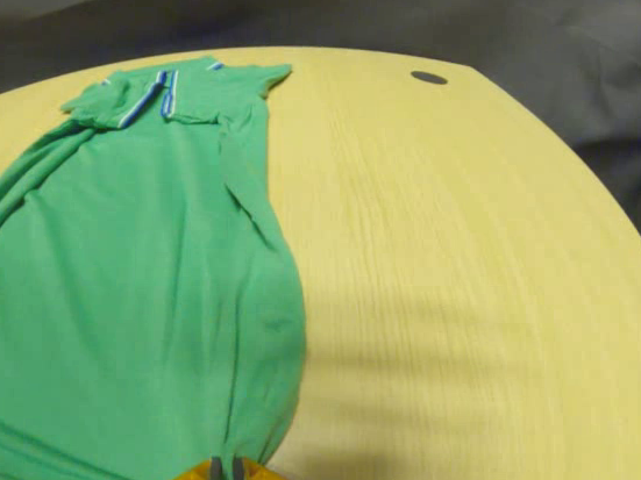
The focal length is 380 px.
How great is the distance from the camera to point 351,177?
0.279 meters

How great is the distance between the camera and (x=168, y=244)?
210 mm

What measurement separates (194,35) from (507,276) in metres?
0.670

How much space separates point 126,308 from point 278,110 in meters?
0.272

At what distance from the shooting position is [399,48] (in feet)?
1.950

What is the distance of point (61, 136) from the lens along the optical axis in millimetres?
293

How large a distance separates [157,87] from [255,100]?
129 mm

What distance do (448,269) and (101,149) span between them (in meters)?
0.303

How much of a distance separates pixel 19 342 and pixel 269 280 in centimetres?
14.8

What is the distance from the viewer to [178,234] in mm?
217

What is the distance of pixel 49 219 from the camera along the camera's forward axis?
21.6 cm

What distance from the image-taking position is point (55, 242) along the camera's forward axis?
20.1 centimetres

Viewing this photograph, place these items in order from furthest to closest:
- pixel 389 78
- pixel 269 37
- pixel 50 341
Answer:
1. pixel 269 37
2. pixel 389 78
3. pixel 50 341

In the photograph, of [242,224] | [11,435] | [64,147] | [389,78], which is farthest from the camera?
[389,78]

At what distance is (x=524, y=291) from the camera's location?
0.707 feet

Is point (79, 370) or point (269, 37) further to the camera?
point (269, 37)

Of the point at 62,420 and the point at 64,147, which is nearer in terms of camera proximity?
the point at 62,420

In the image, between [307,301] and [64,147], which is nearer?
[307,301]

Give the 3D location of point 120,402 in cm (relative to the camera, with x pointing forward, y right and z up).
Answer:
(13.6, -9.0, -8.4)

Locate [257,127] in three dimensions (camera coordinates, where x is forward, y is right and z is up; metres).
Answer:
(0.322, -0.051, 0.118)

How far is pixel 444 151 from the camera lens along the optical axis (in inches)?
12.81

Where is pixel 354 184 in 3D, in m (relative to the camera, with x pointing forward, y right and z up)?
(0.273, 0.026, 0.047)

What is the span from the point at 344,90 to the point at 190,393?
401mm
